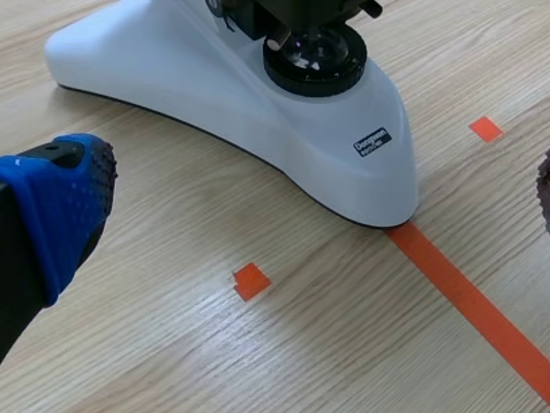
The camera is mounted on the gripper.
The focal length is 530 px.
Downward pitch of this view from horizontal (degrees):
57
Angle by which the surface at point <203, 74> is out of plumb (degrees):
61
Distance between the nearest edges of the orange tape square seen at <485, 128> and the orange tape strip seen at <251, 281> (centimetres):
19.9
